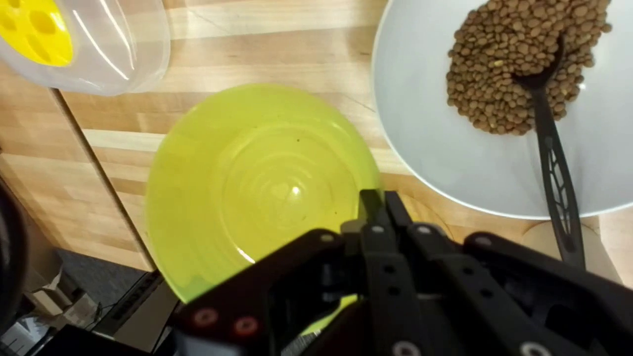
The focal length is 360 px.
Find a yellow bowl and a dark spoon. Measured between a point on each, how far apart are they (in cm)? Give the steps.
Yellow bowl: pixel (262, 171), depth ≈ 19.7 cm
Dark spoon: pixel (559, 189), depth ≈ 22.1 cm
Offset across the image ≈ 17.7 cm
Depth offset = 22.1 − 19.7 = 2.4 cm
Straight-line distance = √(offset across the image² + depth offset²) = √(17.7² + 2.4²) = 17.9 cm
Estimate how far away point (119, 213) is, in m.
0.587
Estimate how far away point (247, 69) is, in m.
0.333
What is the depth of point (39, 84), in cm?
41.8
